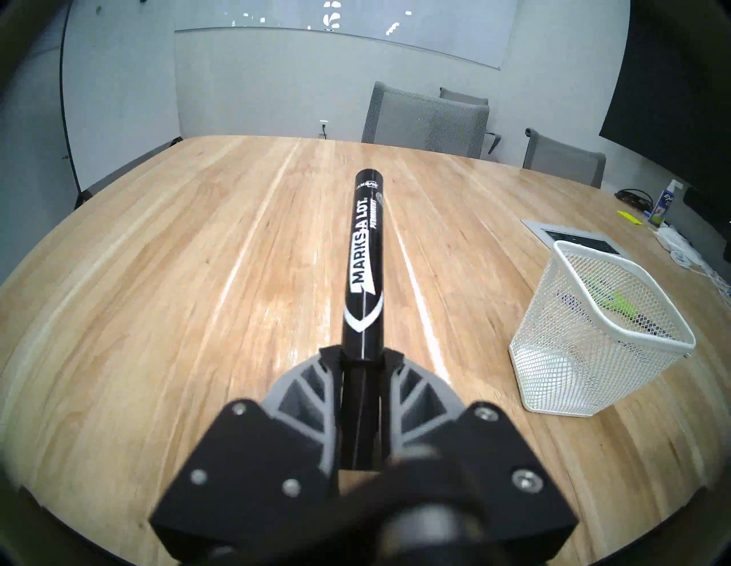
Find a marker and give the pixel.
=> (365, 253)
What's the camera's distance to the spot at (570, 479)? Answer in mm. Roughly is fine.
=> 161
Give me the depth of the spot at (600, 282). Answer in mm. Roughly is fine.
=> 206
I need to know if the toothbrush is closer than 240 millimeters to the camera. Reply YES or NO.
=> can't see any toothbrush
